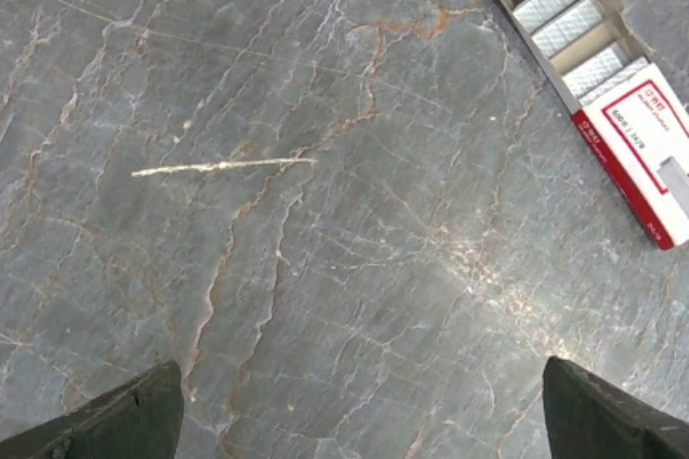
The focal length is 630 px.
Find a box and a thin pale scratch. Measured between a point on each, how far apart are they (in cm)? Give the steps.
Box: at (560, 0), depth: about 26.2 cm
Thin pale scratch: at (275, 160), depth: about 24.5 cm
Offset in the image plane: about 13.7 cm
Depth offset = 26.2 - 24.5 = 1.7 cm
Total distance = sqrt(offset in the image plane^2 + depth offset^2) = sqrt(13.7^2 + 1.7^2) = 13.8 cm
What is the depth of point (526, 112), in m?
0.261
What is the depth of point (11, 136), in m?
0.231
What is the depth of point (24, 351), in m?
0.229
